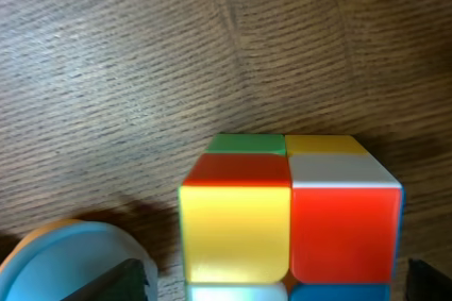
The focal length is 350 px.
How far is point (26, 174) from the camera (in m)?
0.130
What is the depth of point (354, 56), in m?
0.117
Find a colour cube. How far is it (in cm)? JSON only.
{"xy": [291, 199], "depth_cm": 7.7}
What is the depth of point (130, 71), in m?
0.119
